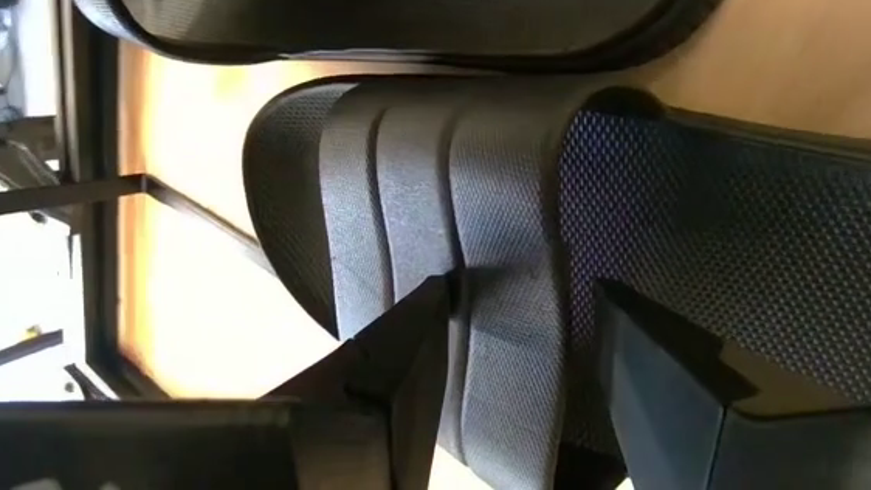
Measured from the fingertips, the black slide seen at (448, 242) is 23 mm away.
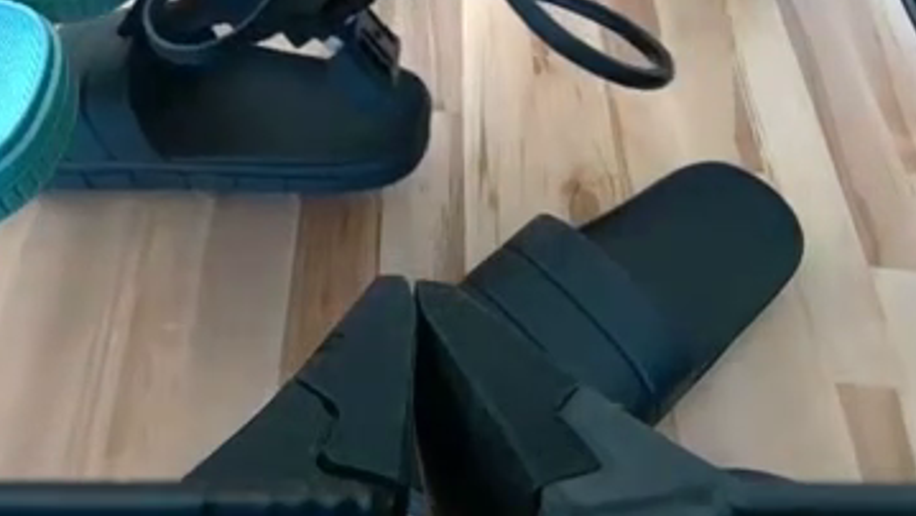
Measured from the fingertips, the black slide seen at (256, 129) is 295 mm away.
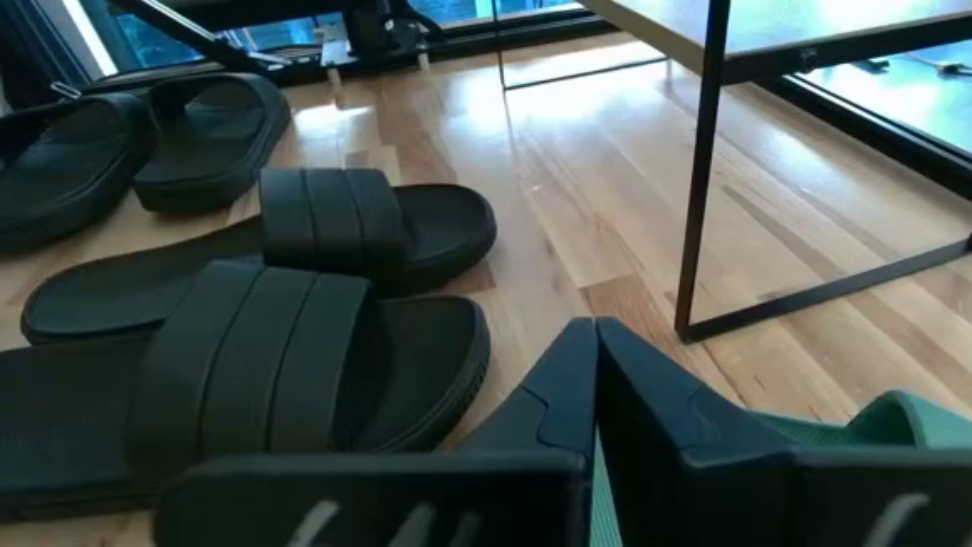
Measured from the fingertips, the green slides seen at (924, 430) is 127 mm away.
